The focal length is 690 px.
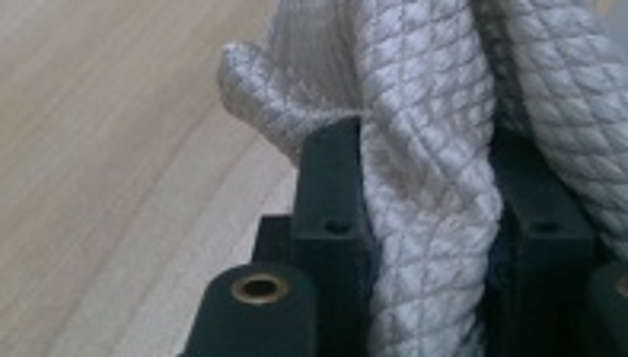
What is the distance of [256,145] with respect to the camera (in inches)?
6.64

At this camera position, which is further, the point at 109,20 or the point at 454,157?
the point at 109,20

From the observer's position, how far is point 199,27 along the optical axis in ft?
0.606

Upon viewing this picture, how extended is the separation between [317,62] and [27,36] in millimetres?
109

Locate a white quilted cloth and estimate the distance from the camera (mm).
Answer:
(463, 46), 89 mm

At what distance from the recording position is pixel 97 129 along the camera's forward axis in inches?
6.67

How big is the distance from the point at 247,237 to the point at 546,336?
90 mm

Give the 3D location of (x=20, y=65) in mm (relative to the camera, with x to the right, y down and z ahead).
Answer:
(-74, -29, 177)

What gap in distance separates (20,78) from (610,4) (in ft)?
0.534

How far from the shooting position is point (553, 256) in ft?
0.247

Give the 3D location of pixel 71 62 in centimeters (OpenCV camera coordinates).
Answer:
(-6.2, -3.0, 17.8)

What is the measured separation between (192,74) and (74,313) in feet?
0.213

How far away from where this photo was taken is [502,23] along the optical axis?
89 mm

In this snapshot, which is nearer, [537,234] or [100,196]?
[537,234]

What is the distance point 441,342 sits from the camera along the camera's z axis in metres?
0.078

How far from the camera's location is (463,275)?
0.080 meters

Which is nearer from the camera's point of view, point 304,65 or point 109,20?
point 304,65

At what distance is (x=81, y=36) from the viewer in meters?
0.182
